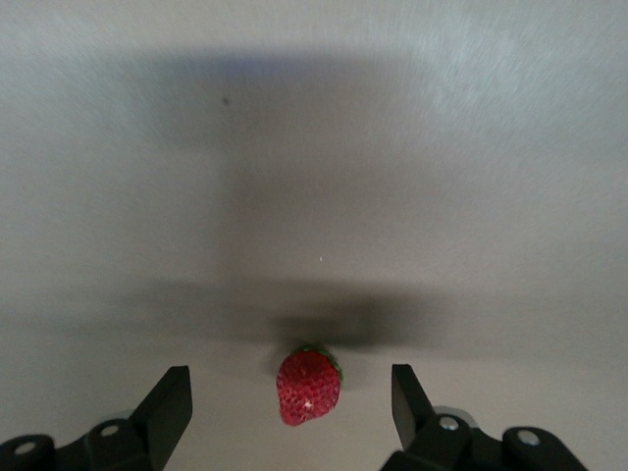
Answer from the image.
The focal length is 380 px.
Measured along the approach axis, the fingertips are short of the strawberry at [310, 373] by 1.5 centimetres.
